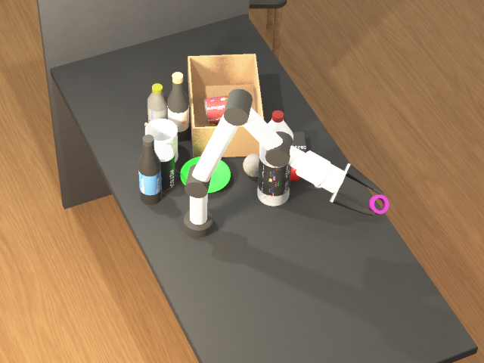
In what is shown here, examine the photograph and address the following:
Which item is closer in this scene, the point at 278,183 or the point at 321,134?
the point at 278,183

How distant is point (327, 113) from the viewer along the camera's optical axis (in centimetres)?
466.1

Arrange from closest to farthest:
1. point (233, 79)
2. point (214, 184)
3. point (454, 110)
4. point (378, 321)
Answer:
point (378, 321)
point (214, 184)
point (233, 79)
point (454, 110)

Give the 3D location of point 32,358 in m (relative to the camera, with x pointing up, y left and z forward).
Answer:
(-0.547, 0.647, 3.905)

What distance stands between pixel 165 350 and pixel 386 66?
1.537m

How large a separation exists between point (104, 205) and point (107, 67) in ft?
2.127

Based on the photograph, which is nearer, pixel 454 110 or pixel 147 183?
pixel 147 183

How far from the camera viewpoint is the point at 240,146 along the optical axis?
358.1 cm

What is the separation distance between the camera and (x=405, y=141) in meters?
4.573

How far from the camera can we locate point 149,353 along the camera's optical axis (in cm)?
392.7

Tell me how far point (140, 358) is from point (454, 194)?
4.142 ft

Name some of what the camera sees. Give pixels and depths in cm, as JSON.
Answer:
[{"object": "can", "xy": [166, 165], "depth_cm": 344.3}, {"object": "bottle", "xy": [157, 103], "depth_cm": 356.9}]

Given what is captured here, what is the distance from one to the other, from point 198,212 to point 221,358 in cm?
41.8

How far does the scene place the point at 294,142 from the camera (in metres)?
3.618

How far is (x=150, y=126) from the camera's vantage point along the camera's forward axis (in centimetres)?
355.5

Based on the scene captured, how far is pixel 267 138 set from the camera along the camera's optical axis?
3128mm

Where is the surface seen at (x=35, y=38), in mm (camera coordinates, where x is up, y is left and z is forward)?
(555, 799, 4906)

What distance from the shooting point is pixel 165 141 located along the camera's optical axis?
350.0cm
